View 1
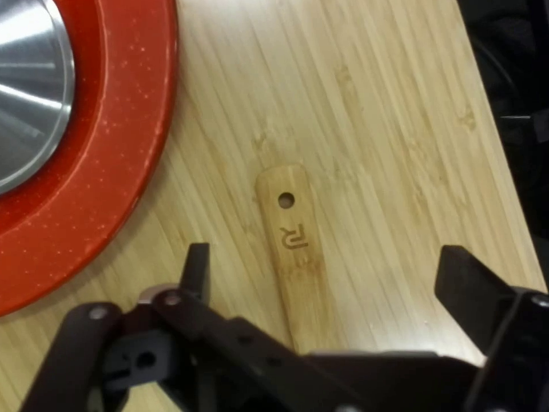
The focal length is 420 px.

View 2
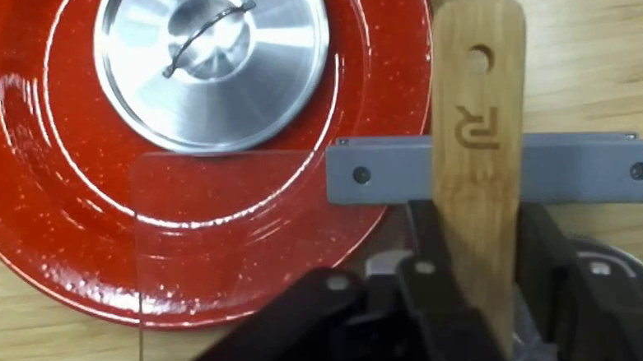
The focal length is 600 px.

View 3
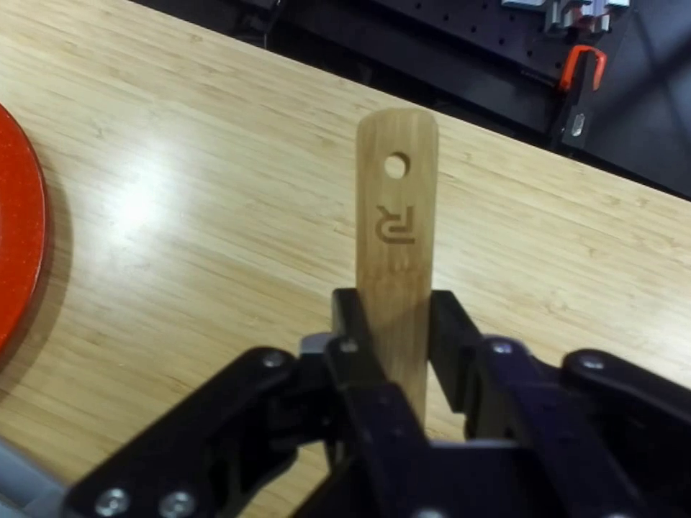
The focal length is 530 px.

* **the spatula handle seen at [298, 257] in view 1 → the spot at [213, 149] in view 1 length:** 7 cm
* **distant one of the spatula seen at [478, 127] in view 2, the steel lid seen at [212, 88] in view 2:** the steel lid
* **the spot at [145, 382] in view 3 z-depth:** 31 cm
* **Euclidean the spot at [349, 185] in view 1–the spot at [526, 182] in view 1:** 17 cm
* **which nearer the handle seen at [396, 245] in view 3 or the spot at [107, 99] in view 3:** the handle seen at [396, 245] in view 3
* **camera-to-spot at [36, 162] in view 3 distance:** 32 cm
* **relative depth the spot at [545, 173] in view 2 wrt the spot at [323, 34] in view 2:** -8 cm
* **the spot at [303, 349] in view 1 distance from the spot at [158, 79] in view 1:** 15 cm
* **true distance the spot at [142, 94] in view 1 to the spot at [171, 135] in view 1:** 3 cm
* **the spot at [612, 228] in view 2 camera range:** 28 cm
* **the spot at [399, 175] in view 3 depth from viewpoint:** 16 cm
